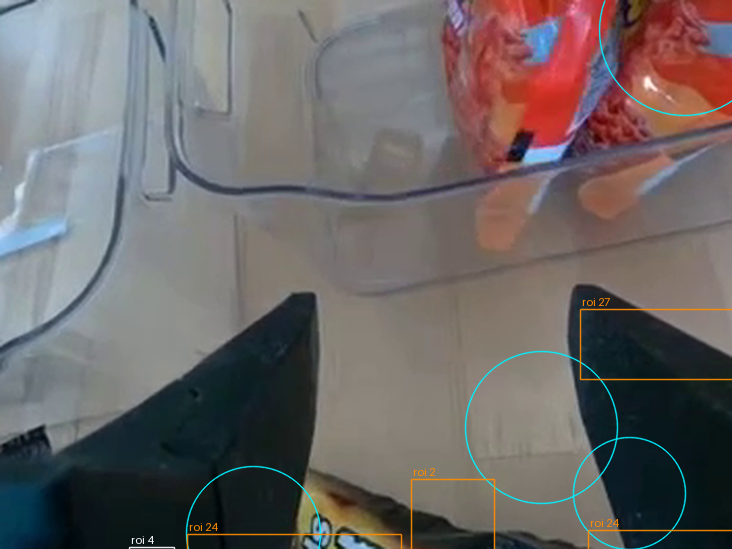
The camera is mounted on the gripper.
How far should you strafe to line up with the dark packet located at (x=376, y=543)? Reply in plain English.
It comes to 1.0 centimetres to the left.

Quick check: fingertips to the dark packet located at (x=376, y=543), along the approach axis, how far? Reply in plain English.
3.9 centimetres from the fingertips.

